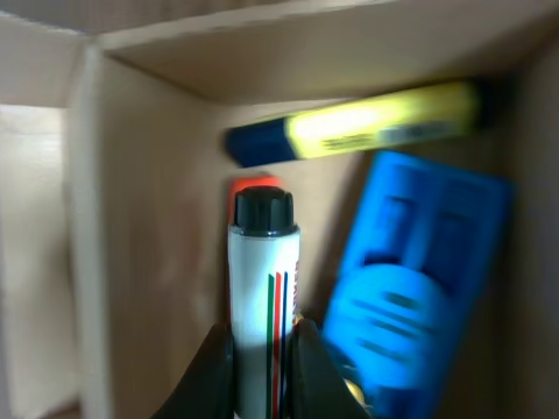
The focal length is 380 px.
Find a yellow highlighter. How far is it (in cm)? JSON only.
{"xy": [424, 114], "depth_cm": 15.5}
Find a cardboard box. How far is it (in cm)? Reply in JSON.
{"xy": [161, 83], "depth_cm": 14.8}
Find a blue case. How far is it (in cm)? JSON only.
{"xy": [434, 207], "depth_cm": 16.0}
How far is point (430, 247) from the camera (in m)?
0.161
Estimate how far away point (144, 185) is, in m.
0.140
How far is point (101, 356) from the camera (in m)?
0.128
